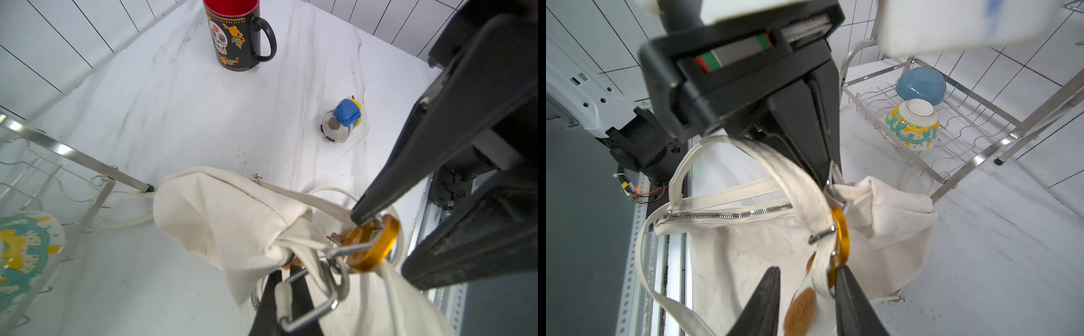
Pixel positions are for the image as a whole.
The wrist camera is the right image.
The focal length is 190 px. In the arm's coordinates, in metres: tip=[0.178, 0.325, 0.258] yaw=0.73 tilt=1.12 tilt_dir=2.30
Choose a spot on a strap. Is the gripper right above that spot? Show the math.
Strap: pixel (801, 186)
Going straight down, the gripper lands at: (808, 275)
Offset right in the image: about -0.004 m
Offset up in the image: about 0.032 m
Image right, in the arm's axes = (cos(yaw), sin(yaw)) = (cos(0.73), sin(0.73)) = (0.745, 0.667)
Image up, in the arm's axes = (-sin(yaw), cos(yaw)) = (-0.667, 0.745)
Move = offset right * image right + offset up * image up = -0.004 * (0.745, 0.667) + 0.032 * (-0.667, 0.745) = (-0.024, 0.021) m
Goal = tip + move = (0.178, 0.325) + (-0.024, 0.021) = (0.154, 0.346) m
Length of the move = sqrt((-0.024)^2 + 0.021^2) = 0.032 m
Lined up (within 0.02 m)? 0.032 >= 0.02, so no
